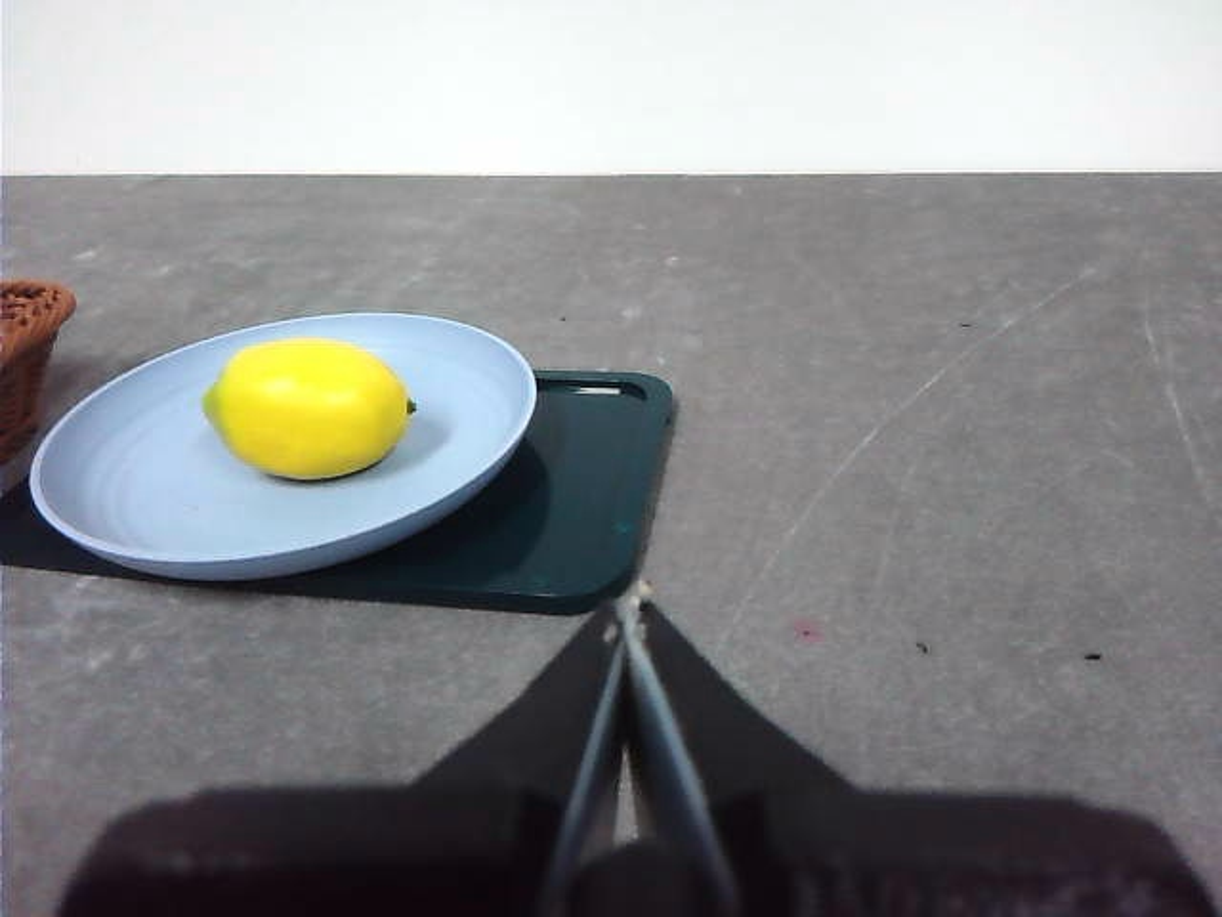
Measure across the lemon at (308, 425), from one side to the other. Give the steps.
Real span ≈ 5.7 cm
Opposite edges: (308, 339), (308, 480)
Span in pixels = 480 - 339 = 141 px
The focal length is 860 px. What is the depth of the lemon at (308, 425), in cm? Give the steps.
Depth = focal length × real span / span in pixels = 860 × 5.7 / 141 = 34.8 cm
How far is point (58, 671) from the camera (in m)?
0.290
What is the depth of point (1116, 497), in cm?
34.3
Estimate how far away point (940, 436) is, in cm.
38.4
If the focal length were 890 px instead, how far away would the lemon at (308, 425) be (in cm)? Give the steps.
Depth = focal length × real span / span in pixels = 890 × 5.7 / 141 = 36.0 cm
